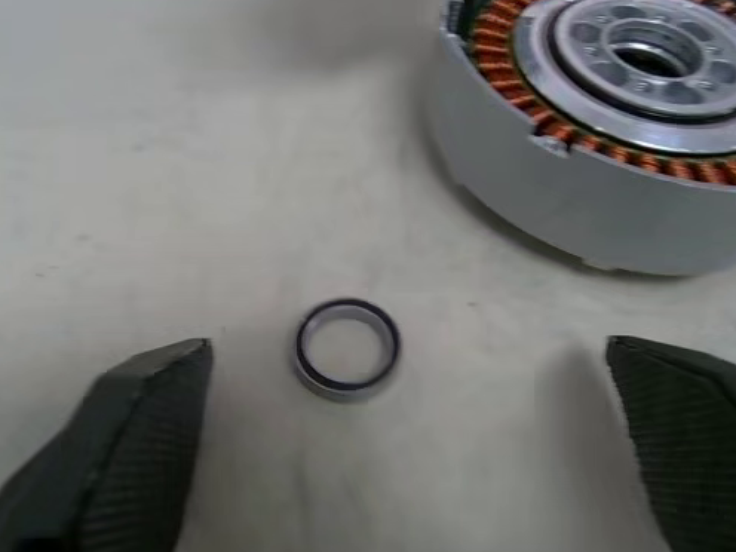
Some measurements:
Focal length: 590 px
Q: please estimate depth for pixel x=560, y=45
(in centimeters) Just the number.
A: 12.9
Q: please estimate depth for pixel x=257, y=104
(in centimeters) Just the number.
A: 14.8
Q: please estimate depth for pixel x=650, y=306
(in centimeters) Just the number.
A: 12.3
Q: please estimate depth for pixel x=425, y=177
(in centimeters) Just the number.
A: 13.9
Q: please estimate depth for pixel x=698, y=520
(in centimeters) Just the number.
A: 7.5
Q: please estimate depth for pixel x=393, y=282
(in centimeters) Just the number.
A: 12.1
